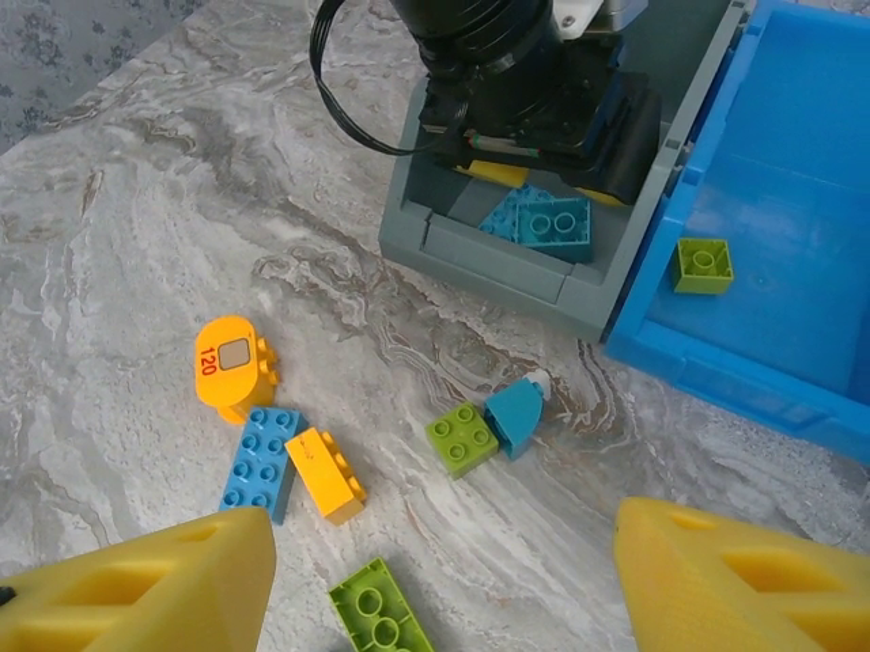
Suppose the blue brick at (263,461) gets flicked horizontally so it crosses the whole picture before leaving. Does it go left or right?
=> right
To slide the blue brick at (263,461) until it touches the small green brick at (462,438), which way, right or left, must the blue brick at (263,461) be pushed as seen in the image?
=> right
Listing the orange brick at (328,474) and the small green brick at (462,438) by position from left to right, someone accidentally reversed the order. Which ended up last, the orange brick at (328,474) or the small green brick at (462,438)?
=> the orange brick
